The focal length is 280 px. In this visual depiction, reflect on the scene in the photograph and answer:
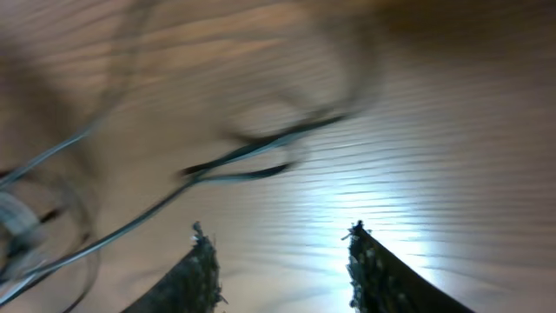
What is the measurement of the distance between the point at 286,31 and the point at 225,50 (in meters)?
0.047

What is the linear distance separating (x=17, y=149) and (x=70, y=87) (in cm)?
14.9

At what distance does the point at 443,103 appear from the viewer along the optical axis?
15.8 cm

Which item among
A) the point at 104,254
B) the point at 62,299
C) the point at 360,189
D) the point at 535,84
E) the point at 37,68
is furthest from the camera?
the point at 62,299

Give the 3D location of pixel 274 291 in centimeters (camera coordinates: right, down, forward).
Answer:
(-0.1, 12.1, 24.9)

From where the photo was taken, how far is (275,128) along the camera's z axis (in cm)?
20.3

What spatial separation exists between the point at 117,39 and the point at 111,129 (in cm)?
8.5

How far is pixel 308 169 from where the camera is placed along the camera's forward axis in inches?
7.95

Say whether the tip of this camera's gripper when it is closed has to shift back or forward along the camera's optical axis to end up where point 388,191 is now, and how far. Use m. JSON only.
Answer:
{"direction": "forward", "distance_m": 0.089}

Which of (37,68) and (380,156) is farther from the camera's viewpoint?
(37,68)

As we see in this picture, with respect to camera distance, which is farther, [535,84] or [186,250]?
[186,250]

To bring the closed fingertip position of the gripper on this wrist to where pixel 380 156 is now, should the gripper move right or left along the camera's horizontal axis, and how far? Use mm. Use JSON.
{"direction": "right", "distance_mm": 67}

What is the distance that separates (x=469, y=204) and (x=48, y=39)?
37.7 centimetres

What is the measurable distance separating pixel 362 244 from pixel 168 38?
207 mm

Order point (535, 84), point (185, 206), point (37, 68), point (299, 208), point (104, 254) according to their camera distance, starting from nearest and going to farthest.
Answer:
point (535, 84)
point (299, 208)
point (185, 206)
point (37, 68)
point (104, 254)

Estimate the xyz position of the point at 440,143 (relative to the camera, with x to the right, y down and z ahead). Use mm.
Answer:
(97, -7, 164)

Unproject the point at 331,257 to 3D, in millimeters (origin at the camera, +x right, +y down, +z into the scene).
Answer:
(43, 78, 216)

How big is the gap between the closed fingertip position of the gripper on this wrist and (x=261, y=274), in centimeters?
17.0

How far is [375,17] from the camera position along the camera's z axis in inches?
6.25

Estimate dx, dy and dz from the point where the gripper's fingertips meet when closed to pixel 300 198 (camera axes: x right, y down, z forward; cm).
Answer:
(1.9, -0.2, 11.7)

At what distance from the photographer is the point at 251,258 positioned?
24.8 centimetres

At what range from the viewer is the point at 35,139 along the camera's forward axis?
32.5 centimetres

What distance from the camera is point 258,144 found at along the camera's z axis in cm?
21.2

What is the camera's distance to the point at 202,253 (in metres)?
0.081

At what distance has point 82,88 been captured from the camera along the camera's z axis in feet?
0.884

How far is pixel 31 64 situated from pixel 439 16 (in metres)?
0.368

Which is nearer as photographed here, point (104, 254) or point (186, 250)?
point (186, 250)
